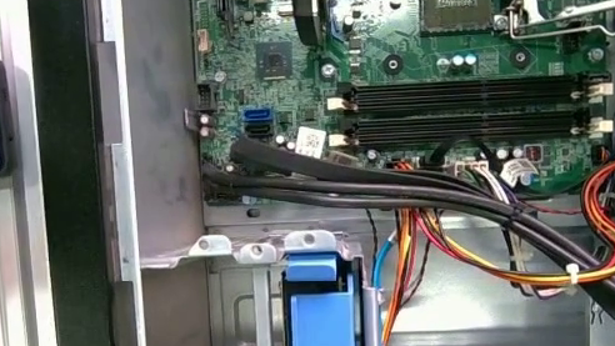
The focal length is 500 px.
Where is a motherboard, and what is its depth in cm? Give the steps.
Pixel: (366, 54)
Edges: (196, 66), (606, 66)
Size in pixels = 606 − 196 = 410 px
Real size ≈ 24.4 cm
Depth = focal length × real size ÷ size in pixels = 500 × 24.4 ÷ 410 = 29.8 cm
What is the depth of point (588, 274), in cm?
21.4
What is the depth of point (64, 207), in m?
0.154
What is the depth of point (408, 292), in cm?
32.3
